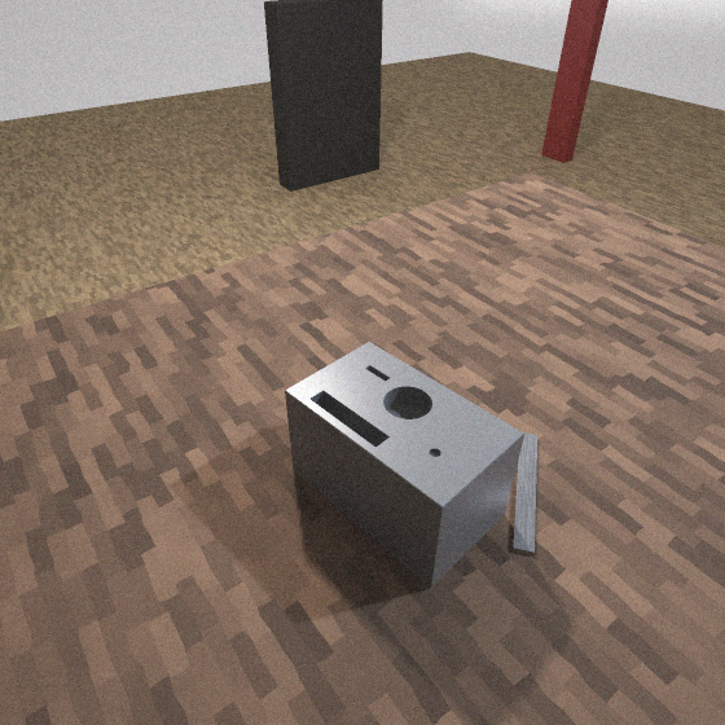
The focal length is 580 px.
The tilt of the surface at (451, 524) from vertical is 0 deg.
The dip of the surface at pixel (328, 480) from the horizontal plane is 90 deg.
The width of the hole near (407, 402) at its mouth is 0.03 metres.
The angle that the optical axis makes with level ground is 38 deg.
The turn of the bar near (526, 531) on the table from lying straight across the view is 76 deg.
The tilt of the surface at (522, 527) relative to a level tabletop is 0 deg.
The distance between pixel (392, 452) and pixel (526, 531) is 0.11 metres.
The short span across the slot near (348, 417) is 0.01 metres.
